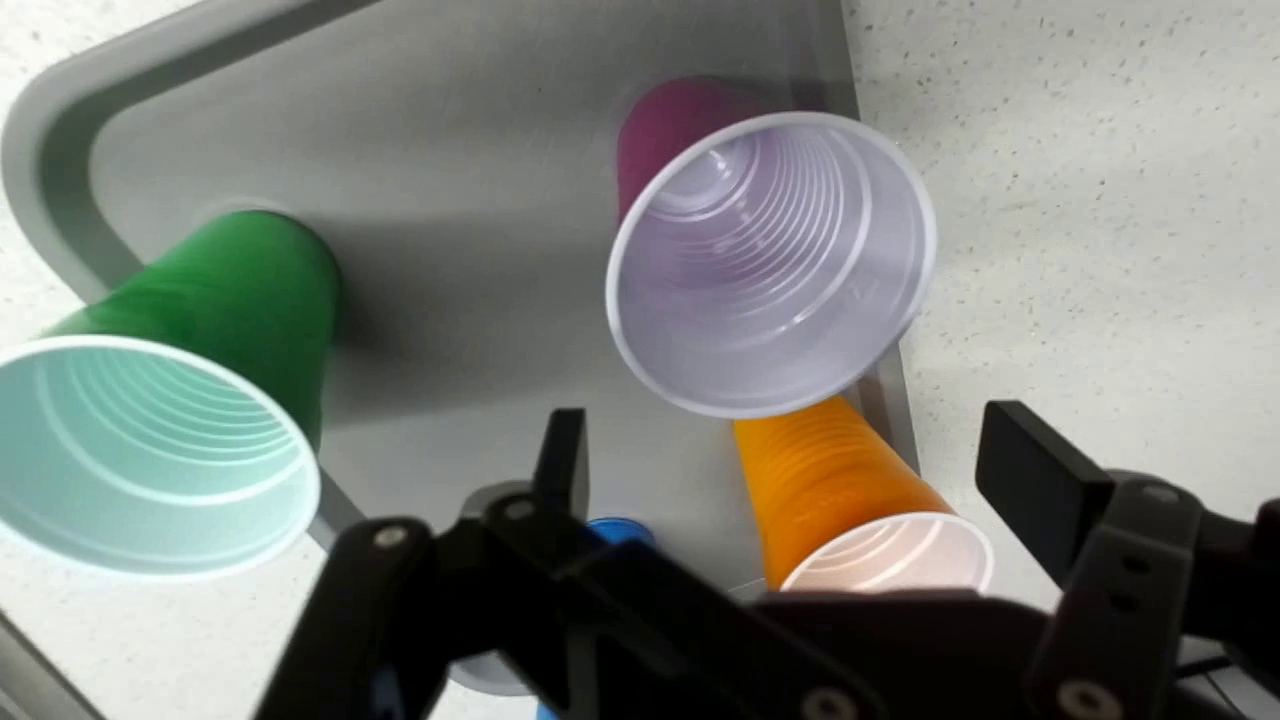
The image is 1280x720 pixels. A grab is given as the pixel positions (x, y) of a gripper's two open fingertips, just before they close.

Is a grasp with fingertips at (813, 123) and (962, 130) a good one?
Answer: No

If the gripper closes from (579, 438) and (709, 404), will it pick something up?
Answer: No

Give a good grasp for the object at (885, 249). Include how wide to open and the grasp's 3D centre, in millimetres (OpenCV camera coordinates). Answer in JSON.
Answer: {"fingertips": [[545, 247], [671, 223]], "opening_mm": 38, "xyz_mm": [-11, -34, 214]}

